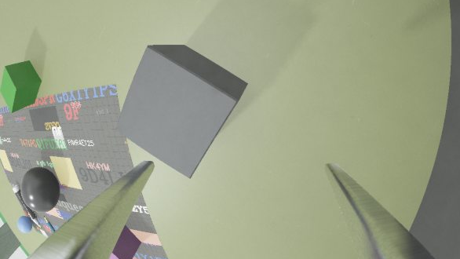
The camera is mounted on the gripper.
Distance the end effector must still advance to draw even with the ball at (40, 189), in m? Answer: 0.059m
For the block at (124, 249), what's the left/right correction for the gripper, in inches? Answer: 6.3in to the left
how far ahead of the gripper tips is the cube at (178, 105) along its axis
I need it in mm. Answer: 32mm
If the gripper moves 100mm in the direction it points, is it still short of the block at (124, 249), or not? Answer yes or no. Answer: No
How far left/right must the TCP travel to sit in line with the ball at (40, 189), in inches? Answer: 10.7in to the left
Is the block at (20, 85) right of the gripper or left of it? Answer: Left
